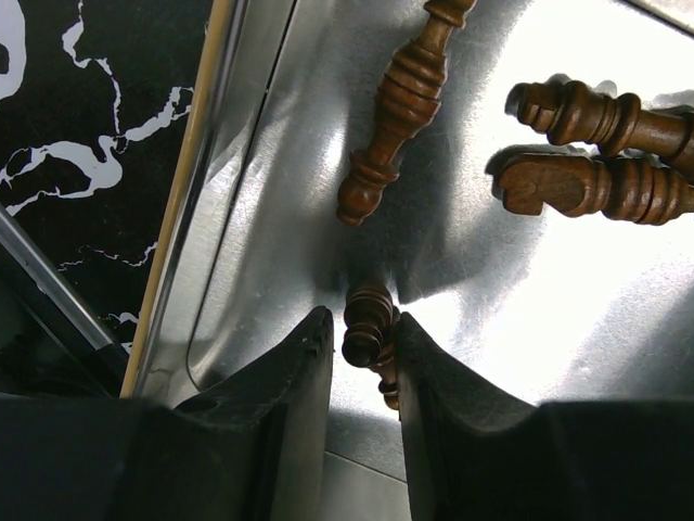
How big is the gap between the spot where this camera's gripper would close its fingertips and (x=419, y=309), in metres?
0.024

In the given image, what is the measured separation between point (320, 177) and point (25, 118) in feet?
0.329

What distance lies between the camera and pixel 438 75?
0.379 ft

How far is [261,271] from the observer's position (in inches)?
6.36

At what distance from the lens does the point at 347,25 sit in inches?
4.90

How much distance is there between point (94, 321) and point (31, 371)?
48 millimetres

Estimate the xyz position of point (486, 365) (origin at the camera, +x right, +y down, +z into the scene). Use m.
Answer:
(0.050, 0.038, 0.166)

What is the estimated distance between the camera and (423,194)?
0.470 ft

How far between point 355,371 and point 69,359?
0.124m

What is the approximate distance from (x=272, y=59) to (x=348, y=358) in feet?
0.288

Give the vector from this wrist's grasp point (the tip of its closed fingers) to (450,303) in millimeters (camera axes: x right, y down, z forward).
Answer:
(31, -5, 9)

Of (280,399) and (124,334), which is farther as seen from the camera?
(124,334)

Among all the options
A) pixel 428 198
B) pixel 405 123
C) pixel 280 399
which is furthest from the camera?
pixel 428 198

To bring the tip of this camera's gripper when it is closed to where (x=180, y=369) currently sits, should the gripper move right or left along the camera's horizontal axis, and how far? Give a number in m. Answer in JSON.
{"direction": "left", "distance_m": 0.069}

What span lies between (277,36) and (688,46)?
10.6 centimetres

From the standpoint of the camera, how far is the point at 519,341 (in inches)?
6.30

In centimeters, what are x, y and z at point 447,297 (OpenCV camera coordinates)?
(3.4, 1.3, 15.7)

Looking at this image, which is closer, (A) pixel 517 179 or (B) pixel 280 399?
(B) pixel 280 399

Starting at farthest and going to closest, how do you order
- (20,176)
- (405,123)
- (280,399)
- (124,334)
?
(124,334), (20,176), (405,123), (280,399)

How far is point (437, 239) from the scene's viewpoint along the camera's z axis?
0.149m

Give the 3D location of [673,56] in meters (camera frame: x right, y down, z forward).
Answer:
(0.084, -0.052, 0.116)

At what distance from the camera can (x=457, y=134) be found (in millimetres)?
134

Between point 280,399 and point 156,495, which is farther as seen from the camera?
point 280,399

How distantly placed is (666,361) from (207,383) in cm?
16.8

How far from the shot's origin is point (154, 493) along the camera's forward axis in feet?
0.122

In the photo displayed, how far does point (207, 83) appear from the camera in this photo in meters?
0.090

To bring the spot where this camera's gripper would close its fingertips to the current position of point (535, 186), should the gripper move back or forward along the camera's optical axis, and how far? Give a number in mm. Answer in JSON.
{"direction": "back", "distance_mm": 27}
